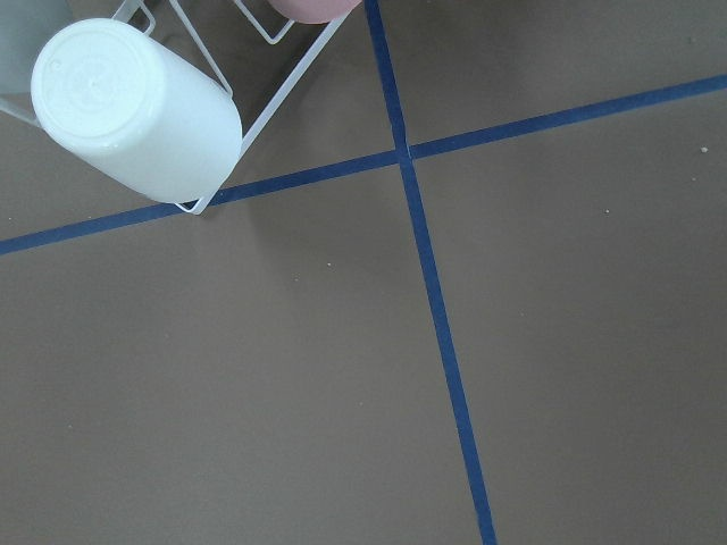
range delta pixel column 667, row 243 minus pixel column 152, row 140 (millimeters) = 128
Euclidean pixel column 675, row 97–pixel column 667, row 243 (millimeters) = 99
pixel column 250, row 189 to pixel column 152, row 140 straight line (millimeters) = 149
pixel column 601, row 58 depth value (millimeters) = 359
distance between pixel column 420, row 446 and pixel column 372, row 245 (millimeters) = 143
measured depth of pixel column 372, row 245 (millimeters) = 369
measured depth of pixel column 675, row 97 (millimeters) = 356
measured depth of pixel column 420, row 446 (millimeters) = 365
